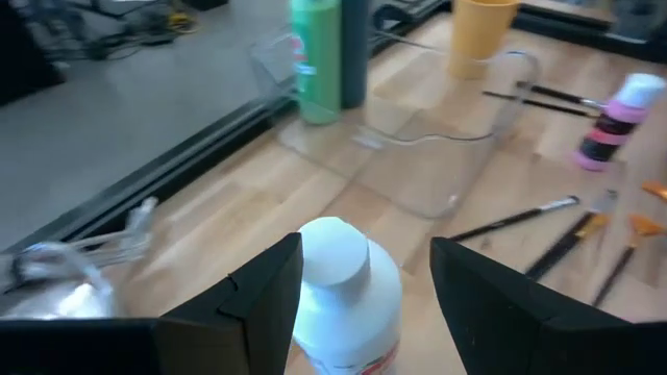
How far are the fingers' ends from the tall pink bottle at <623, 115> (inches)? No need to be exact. 13
